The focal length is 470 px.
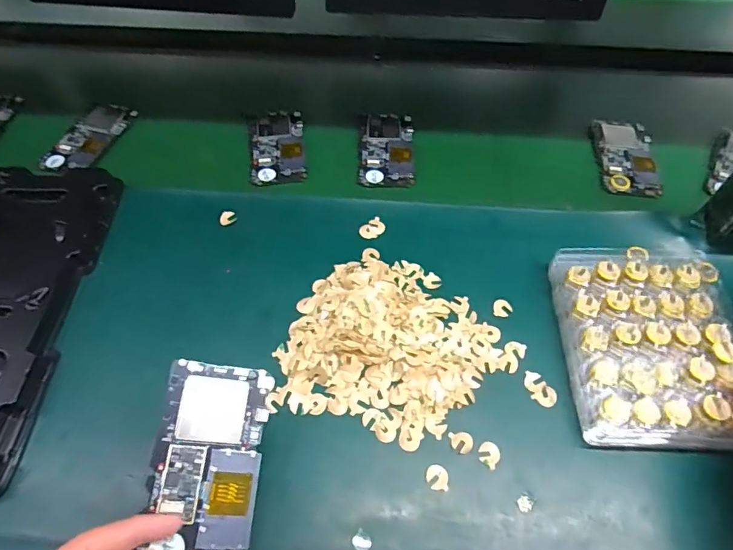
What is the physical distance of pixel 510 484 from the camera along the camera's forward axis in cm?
36.6

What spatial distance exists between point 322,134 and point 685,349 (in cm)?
44.5

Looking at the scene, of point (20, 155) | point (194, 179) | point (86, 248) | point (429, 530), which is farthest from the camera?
point (20, 155)

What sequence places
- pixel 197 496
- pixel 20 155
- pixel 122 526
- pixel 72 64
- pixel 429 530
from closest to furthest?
pixel 122 526 < pixel 197 496 < pixel 429 530 < pixel 20 155 < pixel 72 64

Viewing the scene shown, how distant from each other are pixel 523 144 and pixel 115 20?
70.1cm

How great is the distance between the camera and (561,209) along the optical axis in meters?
0.52

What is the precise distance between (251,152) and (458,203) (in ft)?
0.83

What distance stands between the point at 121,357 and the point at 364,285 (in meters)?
0.22

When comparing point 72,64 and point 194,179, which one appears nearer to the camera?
point 194,179

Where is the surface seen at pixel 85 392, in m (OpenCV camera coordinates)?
(-0.232, 0.097, 0.391)

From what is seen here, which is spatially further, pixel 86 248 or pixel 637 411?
pixel 86 248

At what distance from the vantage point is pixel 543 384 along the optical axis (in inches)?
15.99

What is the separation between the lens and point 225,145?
576mm

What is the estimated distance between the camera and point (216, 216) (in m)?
0.50

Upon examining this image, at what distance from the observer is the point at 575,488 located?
0.36 meters

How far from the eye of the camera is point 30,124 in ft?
2.04

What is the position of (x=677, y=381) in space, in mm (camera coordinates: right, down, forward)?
(253, 86, 382)

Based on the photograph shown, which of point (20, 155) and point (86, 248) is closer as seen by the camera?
point (86, 248)

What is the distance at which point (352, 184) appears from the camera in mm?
542

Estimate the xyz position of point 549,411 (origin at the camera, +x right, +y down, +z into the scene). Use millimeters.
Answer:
(154, 114, 396)

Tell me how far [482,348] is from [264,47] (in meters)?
0.67

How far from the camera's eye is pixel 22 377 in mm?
390

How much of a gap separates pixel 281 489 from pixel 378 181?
0.34 metres
